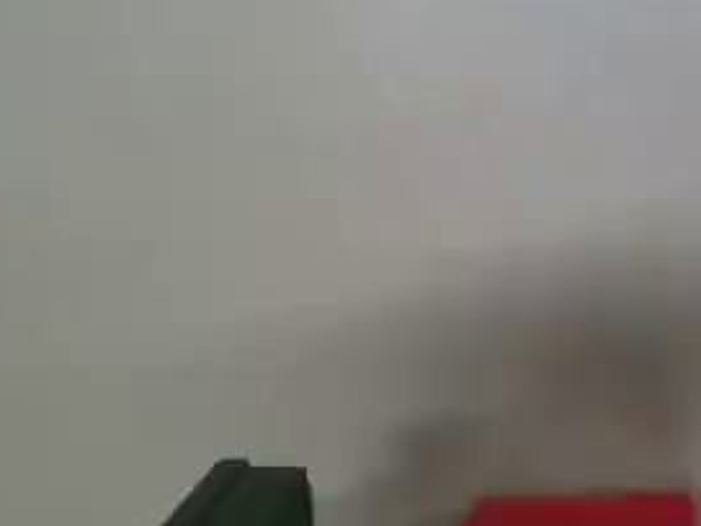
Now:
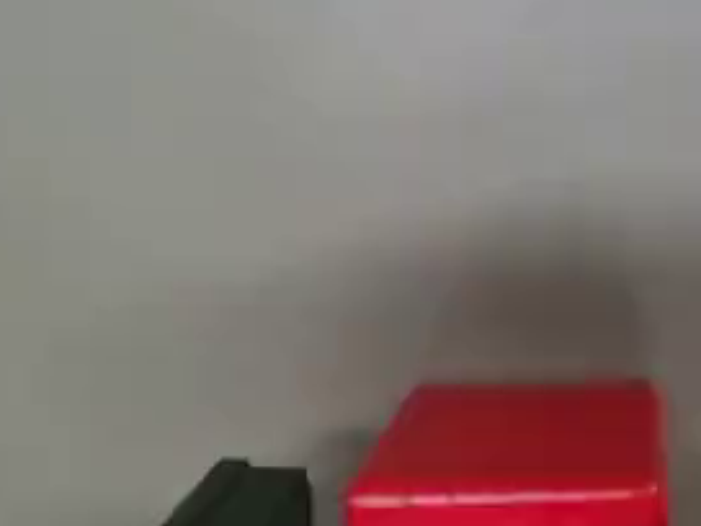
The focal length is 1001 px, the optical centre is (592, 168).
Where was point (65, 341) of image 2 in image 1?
[171, 465]
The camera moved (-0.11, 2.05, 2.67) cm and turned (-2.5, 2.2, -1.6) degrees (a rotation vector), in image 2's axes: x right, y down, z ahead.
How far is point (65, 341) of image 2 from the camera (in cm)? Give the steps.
Same point in image 1: (171, 465)
Lens distortion: small
Corrected for the turn = (171, 465) rotated by (2.5, -2.2, 1.6) degrees = (123, 410)
Shift in y = 410 − 341 = 69 px
Pixels from centre = 410 − 168 = 242 px
Depth = (focal length × move down − pixels from centre × move ahead) / shift = (1001 × 2.05 − 242 × 2.67) / 69 = (2052.05 − 646.14) / 69 = 1405.91 / 69 = 20.4 cm
